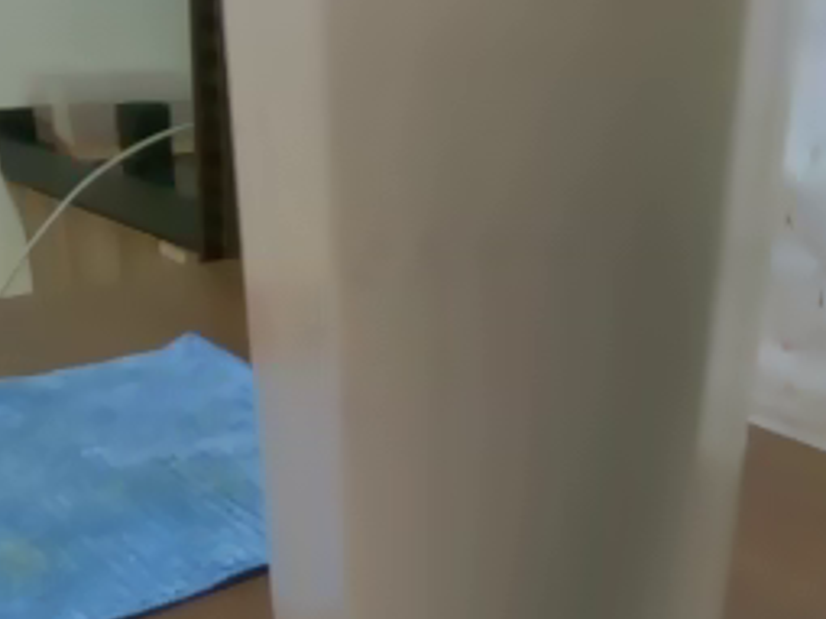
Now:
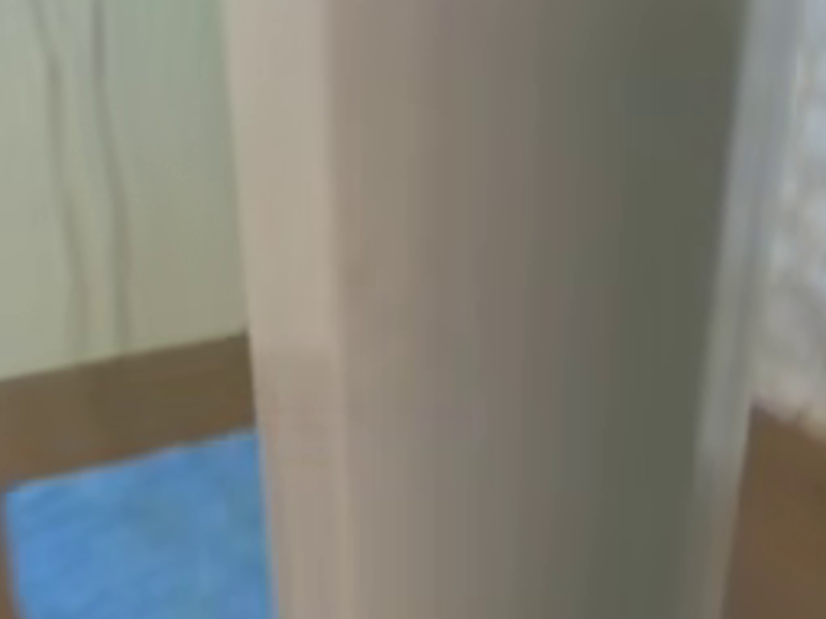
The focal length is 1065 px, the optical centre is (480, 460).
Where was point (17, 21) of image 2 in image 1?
out of view
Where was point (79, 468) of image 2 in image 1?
out of view
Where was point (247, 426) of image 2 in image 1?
out of view
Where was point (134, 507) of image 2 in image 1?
out of view
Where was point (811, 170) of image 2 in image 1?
hidden
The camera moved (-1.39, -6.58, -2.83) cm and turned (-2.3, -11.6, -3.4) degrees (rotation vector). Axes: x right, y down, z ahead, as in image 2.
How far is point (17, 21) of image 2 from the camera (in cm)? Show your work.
Match in image 1: out of view, so can't triangulate
Estimated depth ≈ 137.4 cm
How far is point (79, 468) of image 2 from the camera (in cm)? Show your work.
Match in image 1: out of view, so can't triangulate
Estimated depth ≈ 68.0 cm
